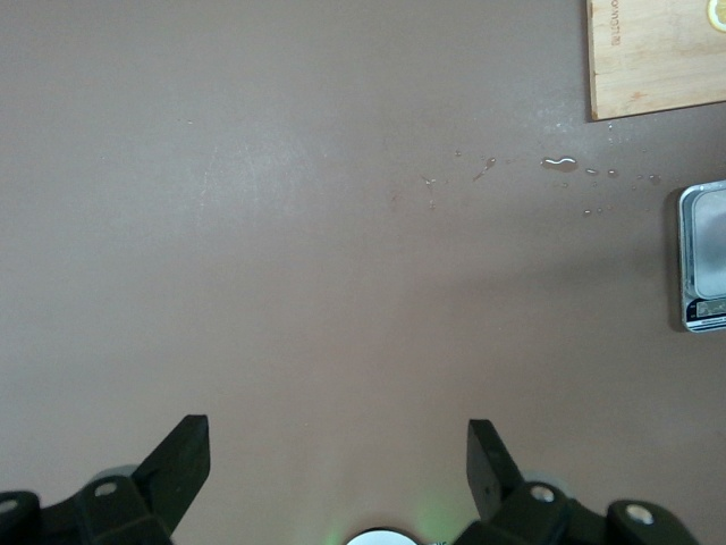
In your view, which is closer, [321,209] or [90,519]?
[90,519]

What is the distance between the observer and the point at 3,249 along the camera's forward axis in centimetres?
62.1

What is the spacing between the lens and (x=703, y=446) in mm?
660

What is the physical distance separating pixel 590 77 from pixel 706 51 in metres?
0.14

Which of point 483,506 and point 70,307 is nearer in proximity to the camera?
point 483,506

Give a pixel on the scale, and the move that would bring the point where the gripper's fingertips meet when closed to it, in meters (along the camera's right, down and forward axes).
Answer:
(705, 260), offset (0.452, -0.084, 0.404)

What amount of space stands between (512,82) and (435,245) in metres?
0.23

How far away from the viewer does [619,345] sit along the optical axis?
63.2cm

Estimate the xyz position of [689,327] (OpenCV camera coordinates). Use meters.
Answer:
(0.448, 0.070, 0.605)

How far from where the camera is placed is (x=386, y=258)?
614mm

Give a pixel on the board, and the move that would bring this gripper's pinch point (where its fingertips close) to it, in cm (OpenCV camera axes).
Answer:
(651, 57), offset (36.5, -33.6, 37.8)

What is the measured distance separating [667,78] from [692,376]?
0.42 metres

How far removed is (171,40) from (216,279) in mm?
318

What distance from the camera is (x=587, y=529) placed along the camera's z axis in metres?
0.10

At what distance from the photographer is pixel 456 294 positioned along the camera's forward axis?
62.3 centimetres

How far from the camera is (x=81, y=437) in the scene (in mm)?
679

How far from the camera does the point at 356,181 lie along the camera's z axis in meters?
0.59

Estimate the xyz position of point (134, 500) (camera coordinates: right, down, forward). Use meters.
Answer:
(-0.056, 0.054, 0.106)

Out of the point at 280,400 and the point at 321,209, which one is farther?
the point at 280,400
